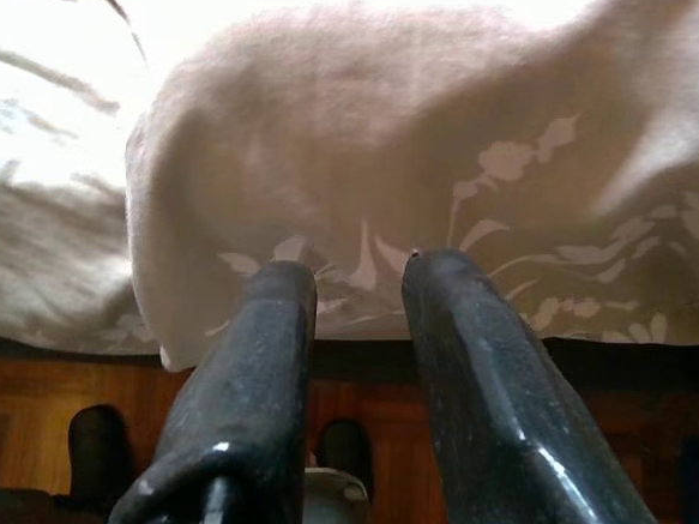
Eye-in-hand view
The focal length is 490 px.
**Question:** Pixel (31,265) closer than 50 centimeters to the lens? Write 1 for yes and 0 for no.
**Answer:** 1

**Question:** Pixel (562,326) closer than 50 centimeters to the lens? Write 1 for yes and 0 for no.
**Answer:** 1

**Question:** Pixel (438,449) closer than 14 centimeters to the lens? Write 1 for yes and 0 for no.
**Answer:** 1

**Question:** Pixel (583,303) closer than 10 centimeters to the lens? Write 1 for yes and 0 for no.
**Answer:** 0

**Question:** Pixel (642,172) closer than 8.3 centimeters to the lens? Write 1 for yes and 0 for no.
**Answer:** 0

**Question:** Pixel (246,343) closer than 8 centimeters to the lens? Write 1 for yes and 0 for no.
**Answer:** 1

